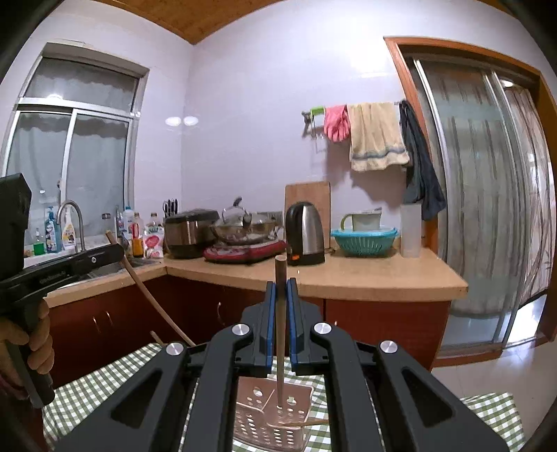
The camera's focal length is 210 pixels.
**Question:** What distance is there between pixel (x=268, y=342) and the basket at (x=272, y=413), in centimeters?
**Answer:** 27.4 cm

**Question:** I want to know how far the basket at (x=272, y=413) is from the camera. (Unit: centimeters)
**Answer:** 23.3 cm

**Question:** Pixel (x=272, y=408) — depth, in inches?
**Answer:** 9.5 in

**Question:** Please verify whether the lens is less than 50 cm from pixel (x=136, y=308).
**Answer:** no

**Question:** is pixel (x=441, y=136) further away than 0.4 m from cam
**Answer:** yes

